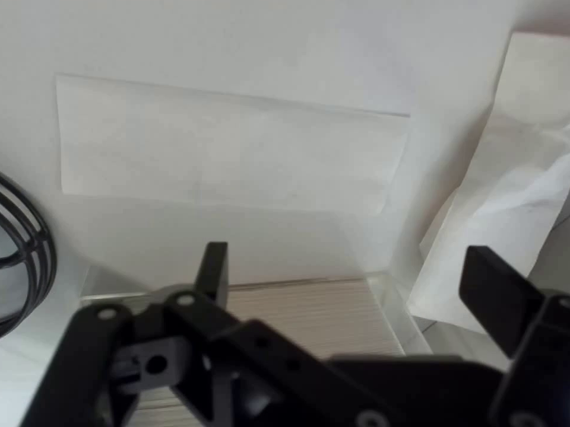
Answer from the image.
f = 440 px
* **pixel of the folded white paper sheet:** (228, 149)
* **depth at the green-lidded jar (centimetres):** no green-lidded jar in view
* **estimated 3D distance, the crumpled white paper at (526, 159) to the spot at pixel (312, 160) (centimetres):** 14.6
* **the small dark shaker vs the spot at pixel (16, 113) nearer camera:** not in view
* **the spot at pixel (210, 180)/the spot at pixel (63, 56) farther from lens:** spot at pixel (210, 180)
